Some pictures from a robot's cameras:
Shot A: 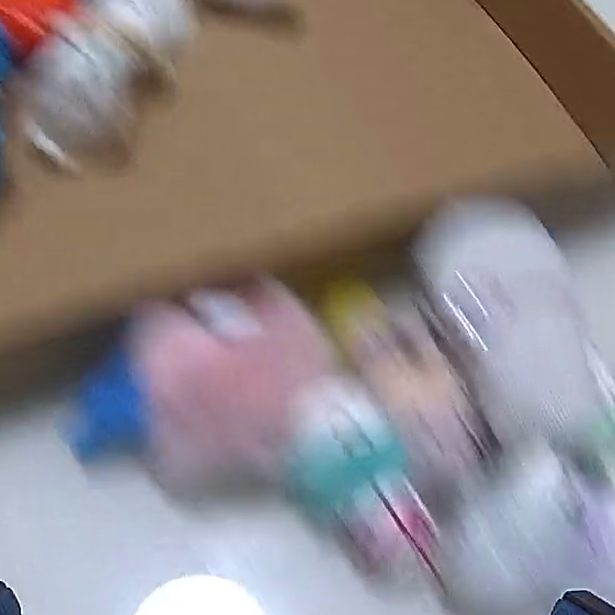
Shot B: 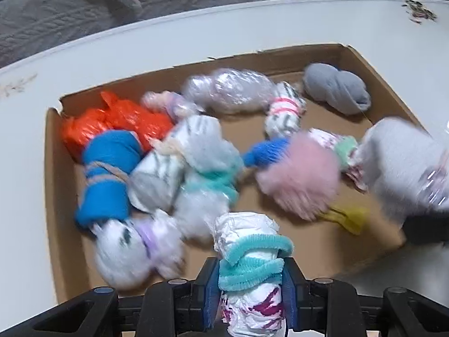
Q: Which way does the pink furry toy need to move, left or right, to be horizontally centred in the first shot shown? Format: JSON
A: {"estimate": "right"}
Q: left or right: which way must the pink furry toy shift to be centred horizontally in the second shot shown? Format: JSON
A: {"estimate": "left"}
